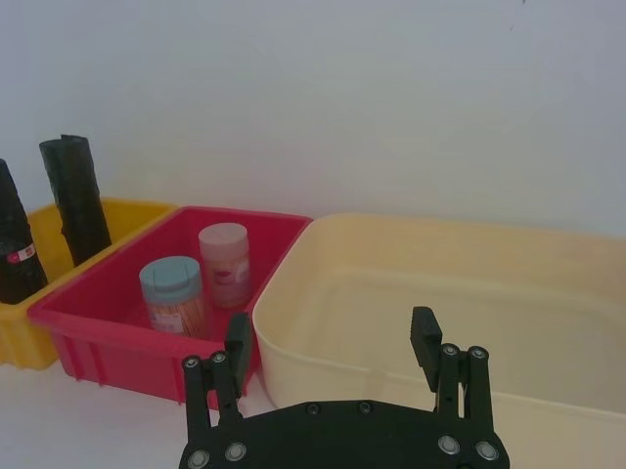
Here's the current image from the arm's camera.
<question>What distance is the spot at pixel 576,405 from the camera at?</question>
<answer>~12.3 in</answer>
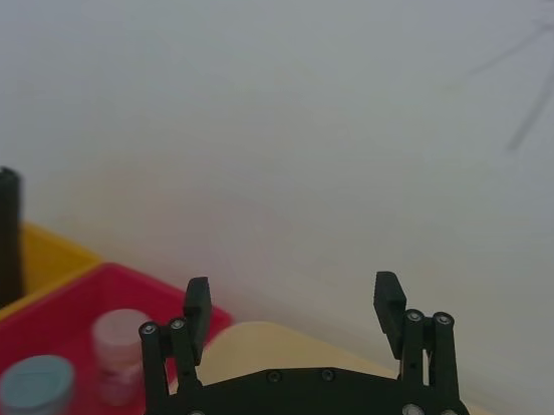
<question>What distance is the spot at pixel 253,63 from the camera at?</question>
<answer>~15.7 in</answer>
